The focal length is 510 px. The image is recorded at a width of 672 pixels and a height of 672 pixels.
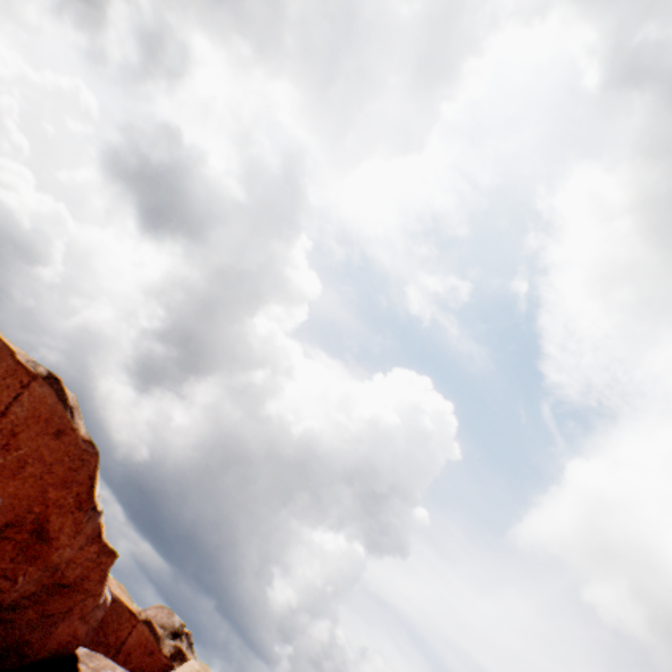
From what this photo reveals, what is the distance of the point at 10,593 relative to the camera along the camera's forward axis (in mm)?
21281

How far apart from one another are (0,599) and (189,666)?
2681 centimetres

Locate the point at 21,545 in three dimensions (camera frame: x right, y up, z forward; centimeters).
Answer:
(-1137, -778, 1974)

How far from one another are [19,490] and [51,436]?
2101mm

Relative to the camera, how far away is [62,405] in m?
17.5

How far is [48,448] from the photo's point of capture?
1759cm

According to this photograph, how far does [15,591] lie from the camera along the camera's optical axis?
21.4 m

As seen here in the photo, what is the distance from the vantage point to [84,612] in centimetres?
2680

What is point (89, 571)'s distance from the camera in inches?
975

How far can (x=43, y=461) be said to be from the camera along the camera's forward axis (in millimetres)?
17692

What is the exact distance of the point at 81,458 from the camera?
19.1 metres

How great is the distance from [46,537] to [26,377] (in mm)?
8067

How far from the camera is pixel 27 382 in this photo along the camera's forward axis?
52.1 ft

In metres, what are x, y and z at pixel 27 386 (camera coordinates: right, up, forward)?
(-8.94, -1.56, 15.93)

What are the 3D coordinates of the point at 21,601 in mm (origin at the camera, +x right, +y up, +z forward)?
(-13329, -11511, 23093)

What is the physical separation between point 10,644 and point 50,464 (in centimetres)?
1276
